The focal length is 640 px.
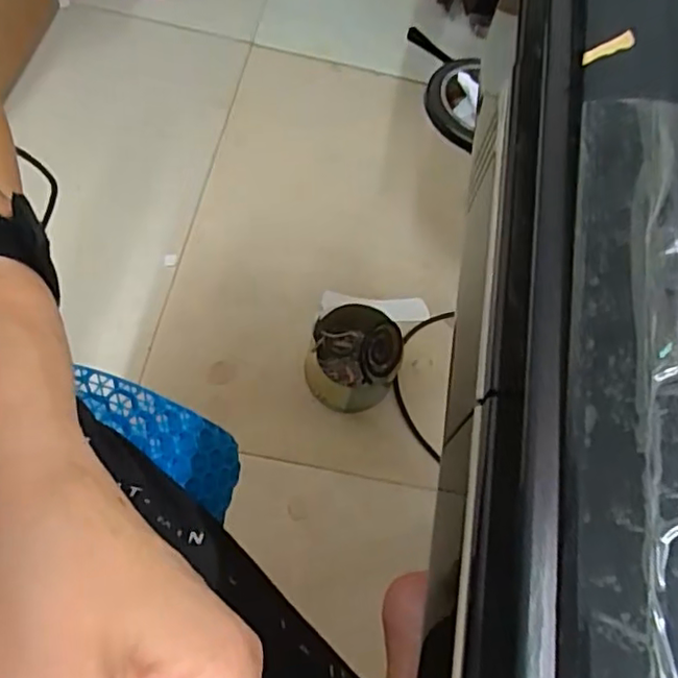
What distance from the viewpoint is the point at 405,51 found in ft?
4.10

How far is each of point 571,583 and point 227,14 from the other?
128.1 centimetres

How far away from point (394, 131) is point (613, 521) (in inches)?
42.06

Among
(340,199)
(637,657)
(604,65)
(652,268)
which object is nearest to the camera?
(637,657)

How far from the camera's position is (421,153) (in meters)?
1.11

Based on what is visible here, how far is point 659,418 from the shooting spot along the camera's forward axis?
175 millimetres

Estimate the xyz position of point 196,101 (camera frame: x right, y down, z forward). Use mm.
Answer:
(-254, -424, 1173)

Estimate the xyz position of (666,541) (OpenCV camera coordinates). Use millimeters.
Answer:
(84, 52, 162)

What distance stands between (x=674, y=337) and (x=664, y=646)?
8.4cm

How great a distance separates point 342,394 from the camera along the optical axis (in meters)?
0.91

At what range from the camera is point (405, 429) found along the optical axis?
0.94m

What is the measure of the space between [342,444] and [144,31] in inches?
33.54

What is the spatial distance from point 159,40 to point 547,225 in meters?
1.19

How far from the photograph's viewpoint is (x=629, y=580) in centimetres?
15.8

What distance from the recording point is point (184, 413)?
0.48 meters

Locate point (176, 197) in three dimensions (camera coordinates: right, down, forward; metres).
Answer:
(-0.269, -0.235, 1.087)

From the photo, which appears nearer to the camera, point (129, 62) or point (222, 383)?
point (222, 383)

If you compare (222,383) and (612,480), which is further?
(222,383)

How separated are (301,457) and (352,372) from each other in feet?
0.48

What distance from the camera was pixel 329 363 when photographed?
0.97 metres

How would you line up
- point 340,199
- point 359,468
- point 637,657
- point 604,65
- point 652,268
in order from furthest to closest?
1. point 340,199
2. point 359,468
3. point 604,65
4. point 652,268
5. point 637,657

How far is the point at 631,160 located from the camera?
0.21m

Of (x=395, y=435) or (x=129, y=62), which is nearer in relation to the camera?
(x=395, y=435)
